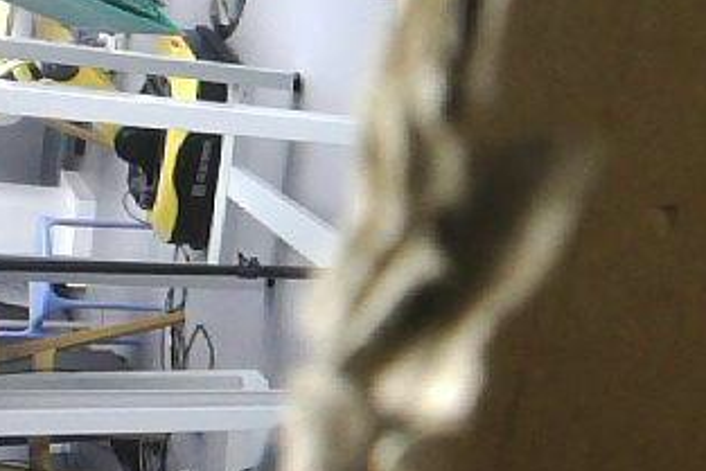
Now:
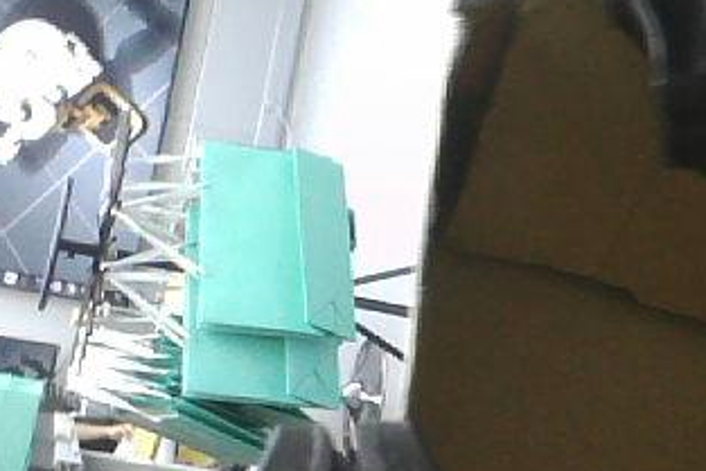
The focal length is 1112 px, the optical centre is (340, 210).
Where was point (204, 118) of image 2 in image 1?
out of view
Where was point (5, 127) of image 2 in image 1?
out of view
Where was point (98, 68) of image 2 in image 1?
out of view
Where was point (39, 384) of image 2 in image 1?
out of view
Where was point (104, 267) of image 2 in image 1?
out of view
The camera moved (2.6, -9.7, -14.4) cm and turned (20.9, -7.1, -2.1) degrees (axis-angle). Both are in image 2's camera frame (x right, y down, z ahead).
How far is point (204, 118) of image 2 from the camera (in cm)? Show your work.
Same point in image 1: out of view, so can't triangulate
Estimated depth ≈ 518.8 cm
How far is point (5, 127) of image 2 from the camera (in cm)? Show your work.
Same point in image 1: out of view, so can't triangulate
Estimated depth ≈ 517.6 cm
